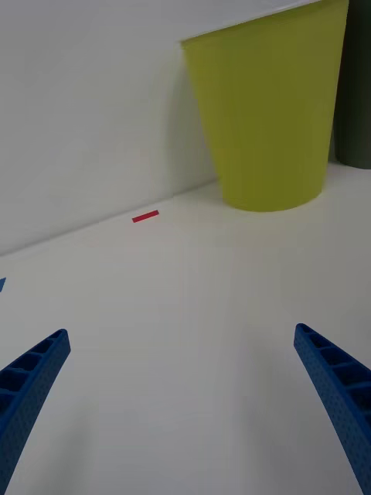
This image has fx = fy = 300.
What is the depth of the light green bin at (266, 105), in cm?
36.8
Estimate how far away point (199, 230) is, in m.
0.437
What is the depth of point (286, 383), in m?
0.218
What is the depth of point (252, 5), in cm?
44.9
